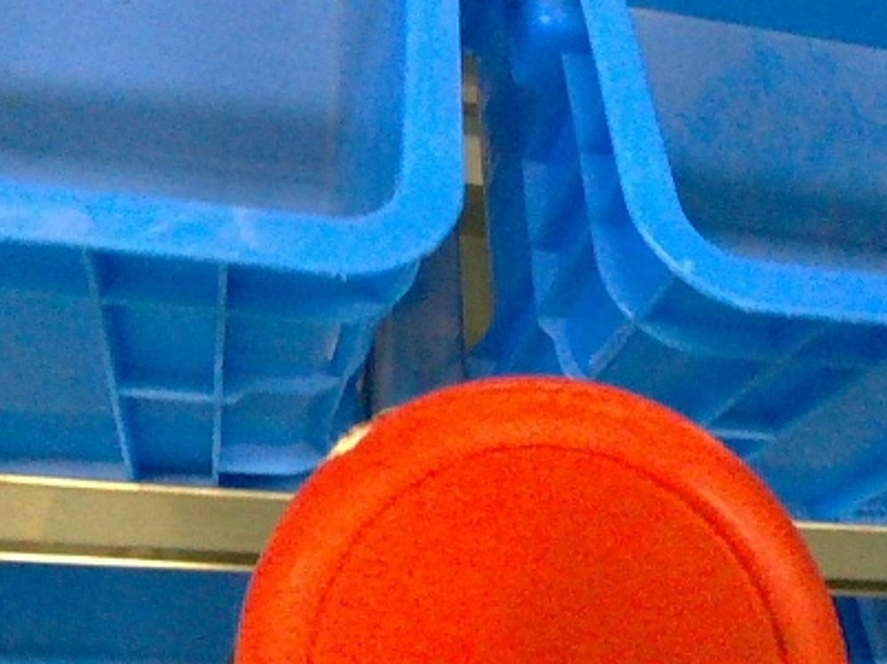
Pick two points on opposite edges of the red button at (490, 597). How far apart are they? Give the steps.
Actual size ≈ 4.2 cm
Opposite edges: (246, 597), (830, 597)
Apparent size = 830 − 246 = 584 px
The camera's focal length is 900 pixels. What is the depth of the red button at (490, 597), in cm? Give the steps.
Distance = focal length × actual size ÷ apparent size = 900 × 4.2 ÷ 584 = 6.5 cm
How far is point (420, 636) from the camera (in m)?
0.063
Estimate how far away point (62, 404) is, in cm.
25.1
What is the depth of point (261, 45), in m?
0.434
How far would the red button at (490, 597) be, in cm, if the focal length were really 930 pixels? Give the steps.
Distance = focal length × actual size ÷ apparent size = 930 × 4.2 ÷ 584 = 6.7 cm
